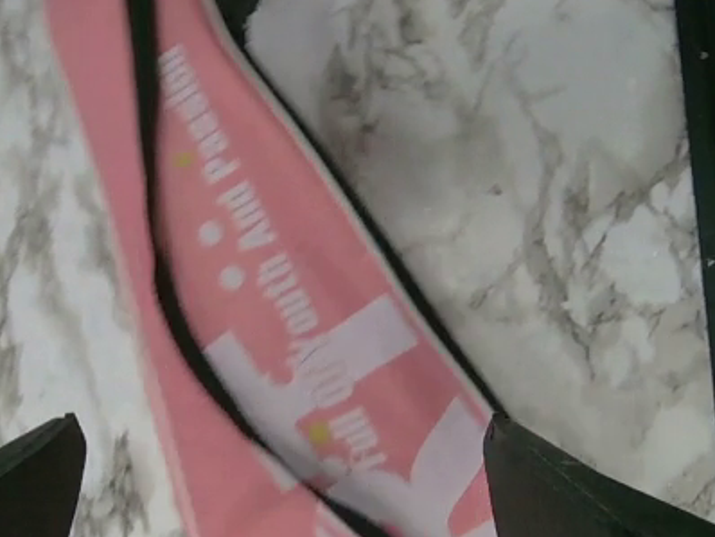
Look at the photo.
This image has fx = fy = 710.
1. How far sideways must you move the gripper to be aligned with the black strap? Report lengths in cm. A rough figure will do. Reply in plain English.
8 cm left.
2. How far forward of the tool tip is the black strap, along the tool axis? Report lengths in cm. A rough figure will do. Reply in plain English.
Something like 26 cm.
